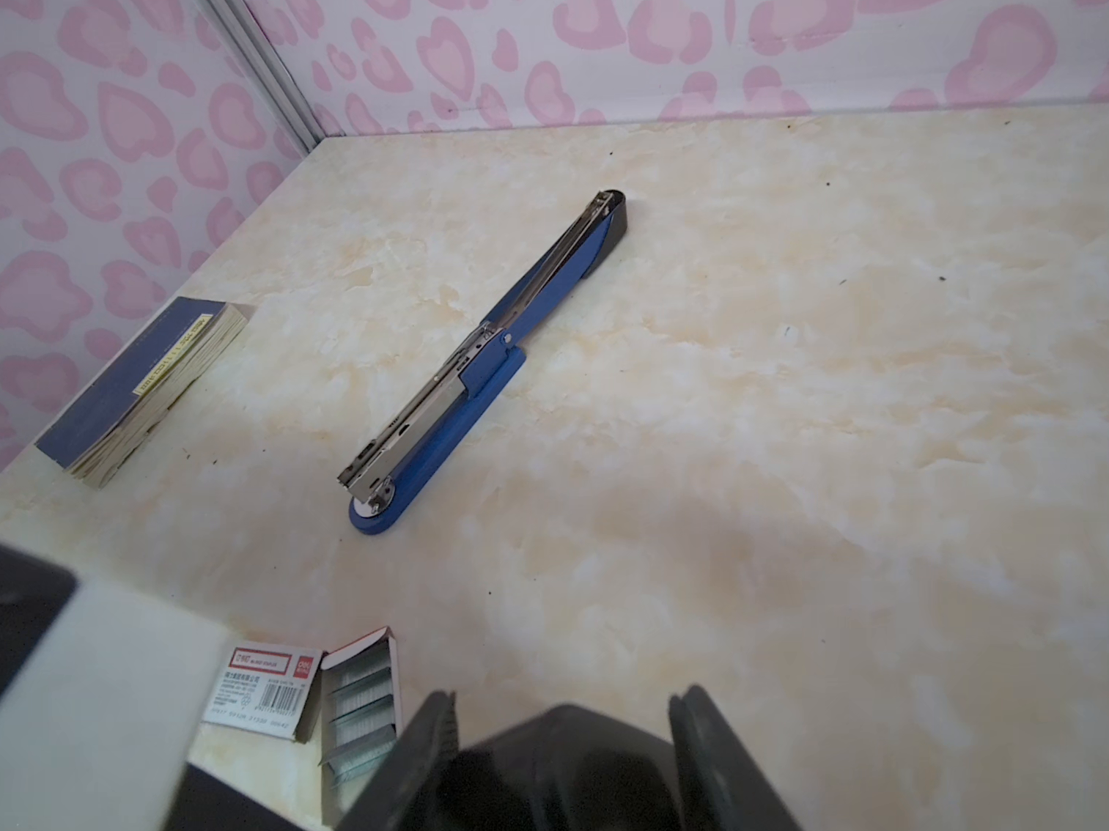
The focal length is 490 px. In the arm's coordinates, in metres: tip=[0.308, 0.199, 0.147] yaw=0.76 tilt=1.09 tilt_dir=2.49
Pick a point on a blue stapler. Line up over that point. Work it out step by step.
Blue stapler: pixel (393, 466)
Where the gripper would land: (557, 717)
Gap right in the image: about -0.142 m
Gap up in the image: about 0.148 m
Image right, in the arm's axes = (cos(yaw), sin(yaw)) = (cos(0.76), sin(0.76)) = (0.725, 0.689)
Image up, in the arm's axes = (-sin(yaw), cos(yaw)) = (-0.689, 0.725)
Move = gap right * image right + gap up * image up = -0.142 * (0.725, 0.689) + 0.148 * (-0.689, 0.725) = (-0.205, 0.009) m
Target = tip + move = (0.308, 0.199) + (-0.205, 0.009) = (0.103, 0.208) m
Distance to move = sqrt((-0.205)^2 + 0.009^2) = 0.205 m
Lined up before moving (within 0.02 m)? 0.205 >= 0.02, so no
